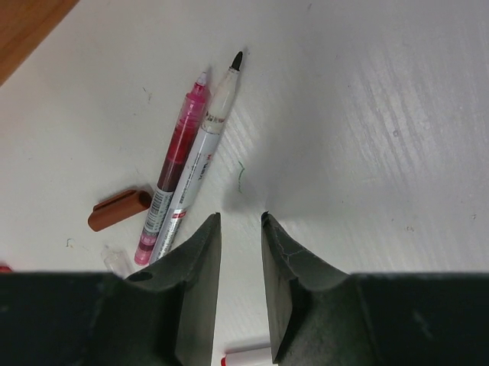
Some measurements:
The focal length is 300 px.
Facing the camera, which way do I nudge the brown pen cap at 130,202 so it gets nearer the white pen at 204,146, my left or right?
Left.
Is the white pen at 204,146's center x pixel coordinate less than the brown pen cap at 130,202's?
No.
If the picture were flipped upside down, would the brown pen cap at 130,202 be below the pink pen at 194,103?
No.
